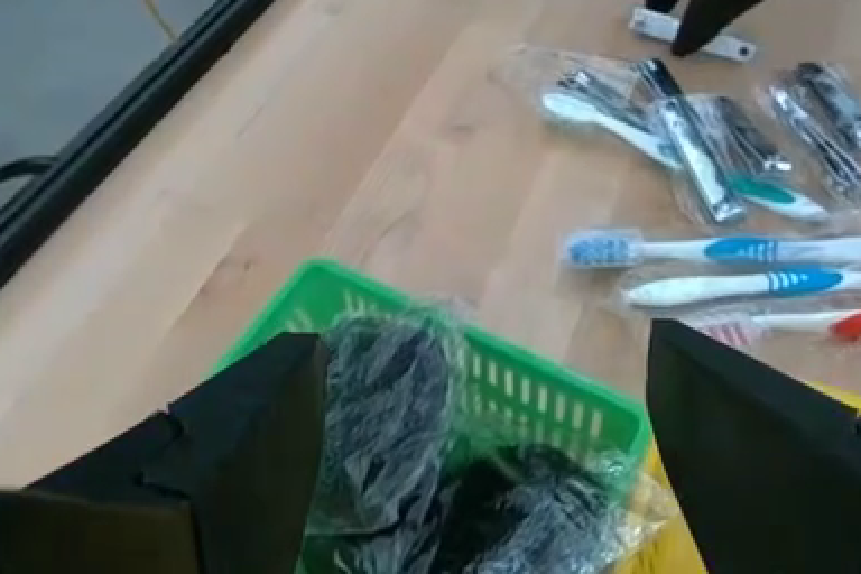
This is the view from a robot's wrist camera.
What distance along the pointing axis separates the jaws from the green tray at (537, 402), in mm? 131 millimetres
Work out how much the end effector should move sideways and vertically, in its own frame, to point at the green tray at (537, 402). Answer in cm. right by 3.4 centimetres / down by 9.9 centimetres
